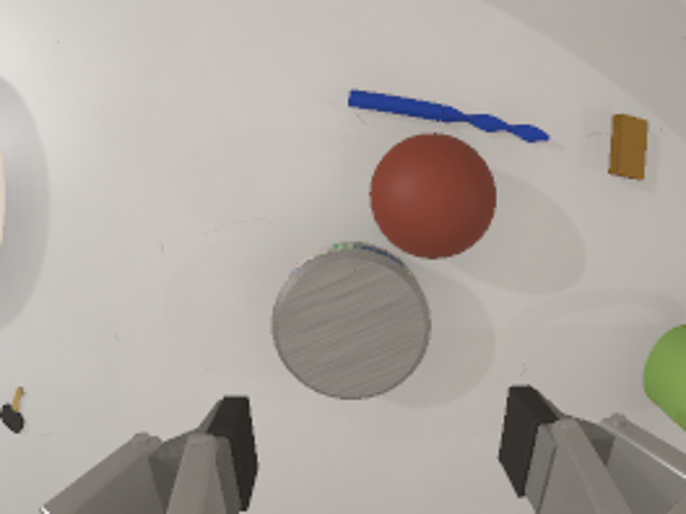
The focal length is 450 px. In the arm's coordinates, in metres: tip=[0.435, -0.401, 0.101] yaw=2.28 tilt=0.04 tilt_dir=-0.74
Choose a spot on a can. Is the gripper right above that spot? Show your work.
Can: at (352, 320)
Spot straight below the gripper: (371, 314)
Gap right in the image ≈ -0.010 m
Gap up in the image ≈ -0.002 m
Image right, in the arm's axes = (cos(yaw), sin(yaw)) = (cos(2.28), sin(2.28)) = (-0.651, 0.759)
Image up, in the arm's axes = (-sin(yaw), cos(yaw)) = (-0.759, -0.651)
Move = gap right × image right + gap up × image up = -0.010 × (-0.651, 0.759) + (-0.002) × (-0.759, -0.651) = (0.008, -0.006) m
Target = tip + move = (0.435, -0.401) + (0.008, -0.006) = (0.443, -0.407) m
Length of the move = √(0.008² + (-0.006)²) = 0.010 m
Lined up (within 0.02 m)? 0.010 < 0.02, so yes
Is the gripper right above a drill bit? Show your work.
Drill bit: at (443, 115)
Spot straight below the gripper: (371, 314)
Gap right in the image ≈ 0.041 m
Gap up in the image ≈ 0.105 m
Image right, in the arm's axes = (cos(yaw), sin(yaw)) = (cos(2.28), sin(2.28)) = (-0.651, 0.759)
Image up, in the arm's axes = (-sin(yaw), cos(yaw)) = (-0.759, -0.651)
Move = gap right × image right + gap up × image up = 0.041 × (-0.651, 0.759) + 0.105 × (-0.759, -0.651) = (-0.106, -0.037) m
Target = tip + move = (0.435, -0.401) + (-0.106, -0.037) = (0.329, -0.438) m
Length of the move = √((-0.106)² + (-0.037)²) = 0.112 m
Lined up (within 0.02 m)? 0.112 ≥ 0.02, so no
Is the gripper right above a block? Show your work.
Block: at (627, 146)
Spot straight below the gripper: (371, 314)
Gap right in the image ≈ 0.156 m
Gap up in the image ≈ 0.096 m
Image right, in the arm's axes = (cos(yaw), sin(yaw)) = (cos(2.28), sin(2.28)) = (-0.651, 0.759)
Image up, in the arm's axes = (-sin(yaw), cos(yaw)) = (-0.759, -0.651)
Move = gap right × image right + gap up × image up = 0.156 × (-0.651, 0.759) + 0.096 × (-0.759, -0.651) = (-0.174, 0.056) m
Target = tip + move = (0.435, -0.401) + (-0.174, 0.056) = (0.261, -0.345) m
Length of the move = √((-0.174)² + 0.056²) = 0.183 m
Lined up (within 0.02 m)? 0.183 ≥ 0.02, so no
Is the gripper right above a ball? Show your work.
Ball: at (432, 195)
Spot straight below the gripper: (371, 314)
Gap right in the image ≈ 0.026 m
Gap up in the image ≈ 0.062 m
Image right, in the arm's axes = (cos(yaw), sin(yaw)) = (cos(2.28), sin(2.28)) = (-0.651, 0.759)
Image up, in the arm's axes = (-sin(yaw), cos(yaw)) = (-0.759, -0.651)
Move = gap right × image right + gap up × image up = 0.026 × (-0.651, 0.759) + 0.062 × (-0.759, -0.651) = (-0.064, -0.021) m
Target = tip + move = (0.435, -0.401) + (-0.064, -0.021) = (0.371, -0.422) m
Length of the move = √((-0.064)² + (-0.021)²) = 0.067 m
Lined up (within 0.02 m)? 0.067 ≥ 0.02, so no
